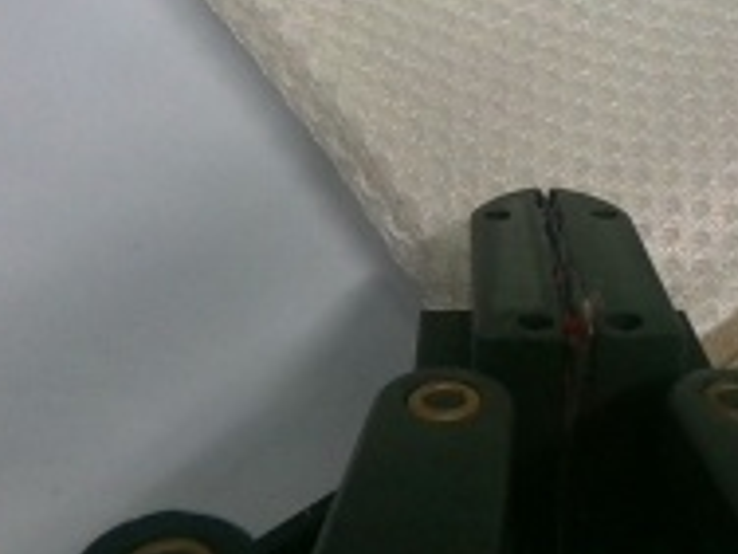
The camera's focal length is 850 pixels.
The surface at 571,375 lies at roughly 74 mm from the camera.
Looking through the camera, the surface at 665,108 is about 123 mm away.
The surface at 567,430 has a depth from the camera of 75 mm.
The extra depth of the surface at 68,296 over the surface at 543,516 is 36 mm.
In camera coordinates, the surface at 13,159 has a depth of 119 mm.
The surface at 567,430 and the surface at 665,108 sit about 68 mm from each other.
